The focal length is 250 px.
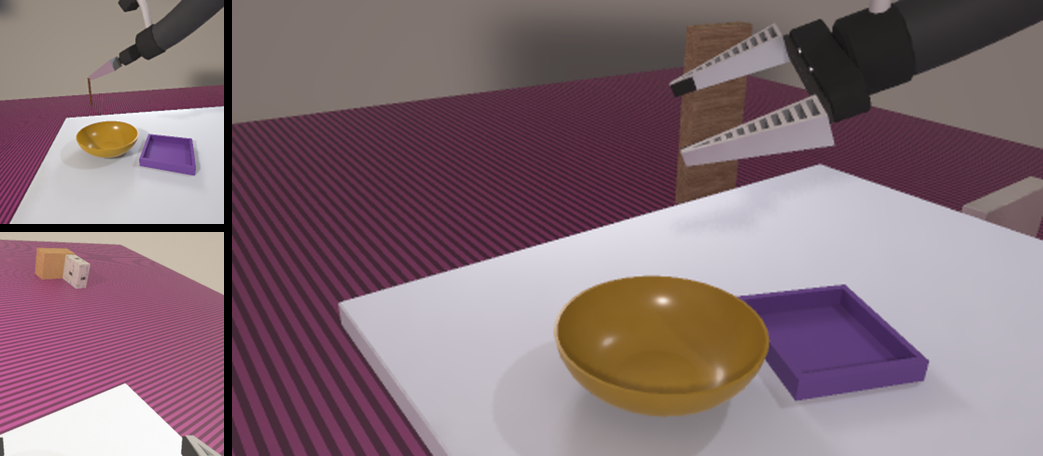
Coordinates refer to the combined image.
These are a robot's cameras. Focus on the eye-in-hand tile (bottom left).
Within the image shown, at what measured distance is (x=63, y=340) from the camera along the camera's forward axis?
2.236 m

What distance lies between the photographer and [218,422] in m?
1.867

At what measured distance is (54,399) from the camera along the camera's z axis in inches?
64.75

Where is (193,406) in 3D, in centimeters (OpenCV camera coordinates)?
(60.7, 47.4, 193.8)

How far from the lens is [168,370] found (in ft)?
7.370

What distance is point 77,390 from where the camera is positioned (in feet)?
5.795

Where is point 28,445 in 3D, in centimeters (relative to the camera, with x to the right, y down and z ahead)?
(-12.9, 15.9, 38.1)

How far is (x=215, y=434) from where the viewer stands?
1.756m

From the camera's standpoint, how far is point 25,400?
157.5cm

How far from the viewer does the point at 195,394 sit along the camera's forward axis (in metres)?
2.069

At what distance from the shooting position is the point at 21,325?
7.460ft
